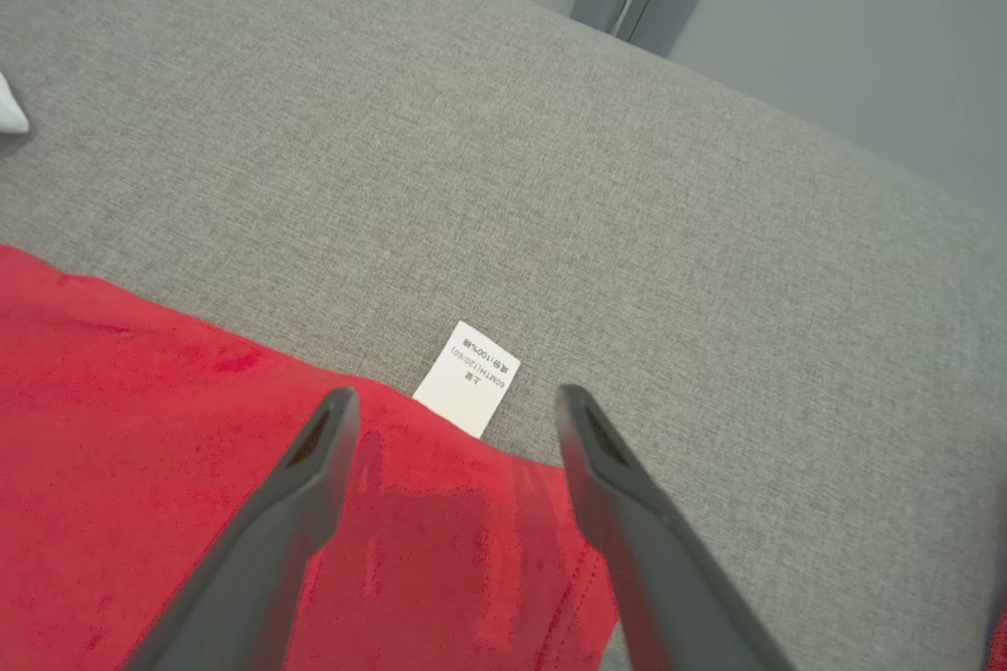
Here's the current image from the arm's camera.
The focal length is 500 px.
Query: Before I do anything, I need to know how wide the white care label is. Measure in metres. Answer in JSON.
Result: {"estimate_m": 0.026}
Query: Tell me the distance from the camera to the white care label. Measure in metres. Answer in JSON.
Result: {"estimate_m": 0.162}
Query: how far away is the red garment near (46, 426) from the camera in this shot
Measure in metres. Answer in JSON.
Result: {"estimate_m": 0.152}
